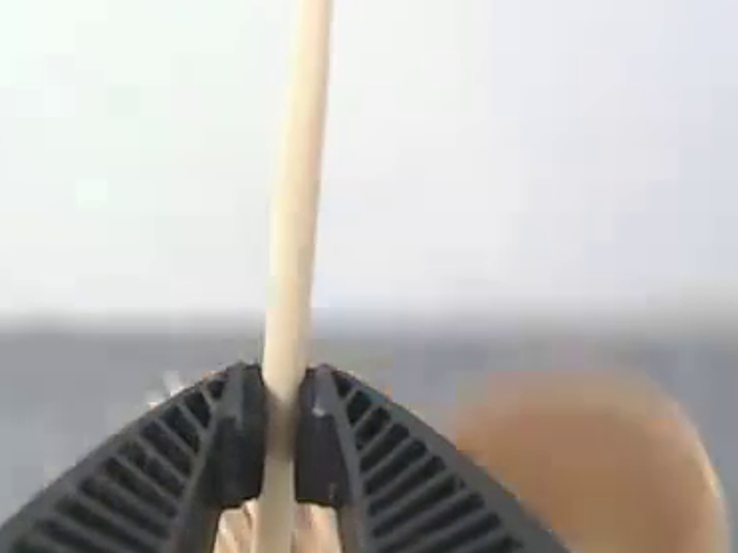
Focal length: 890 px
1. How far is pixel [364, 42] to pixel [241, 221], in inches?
roughly 5.9 inches
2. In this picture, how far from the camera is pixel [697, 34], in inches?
roughly 17.5 inches
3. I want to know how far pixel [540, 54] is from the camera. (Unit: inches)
roughly 18.2 inches
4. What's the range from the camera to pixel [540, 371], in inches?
roughly 19.8 inches
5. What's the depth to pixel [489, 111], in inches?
roughly 19.2 inches
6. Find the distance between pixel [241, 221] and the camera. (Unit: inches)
roughly 22.0 inches
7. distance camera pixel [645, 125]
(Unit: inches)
roughly 19.0 inches
